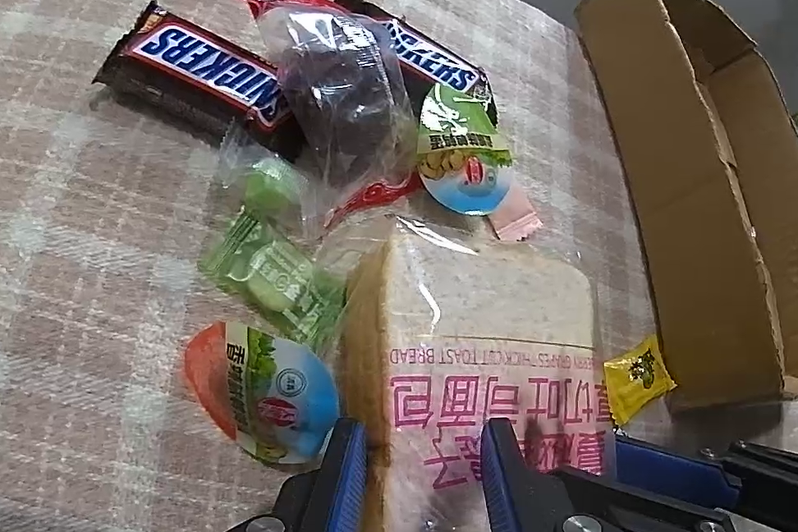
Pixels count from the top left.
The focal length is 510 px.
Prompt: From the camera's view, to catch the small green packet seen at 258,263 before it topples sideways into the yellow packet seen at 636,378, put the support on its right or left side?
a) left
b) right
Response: b)

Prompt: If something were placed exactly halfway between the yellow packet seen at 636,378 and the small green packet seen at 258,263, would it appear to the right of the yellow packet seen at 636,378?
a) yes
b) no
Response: b)

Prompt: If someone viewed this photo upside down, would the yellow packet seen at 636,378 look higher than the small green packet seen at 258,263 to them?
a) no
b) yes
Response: b)

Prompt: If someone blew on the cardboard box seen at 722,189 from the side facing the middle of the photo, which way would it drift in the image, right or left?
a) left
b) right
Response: b)

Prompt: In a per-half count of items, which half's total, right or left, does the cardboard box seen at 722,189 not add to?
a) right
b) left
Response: b)

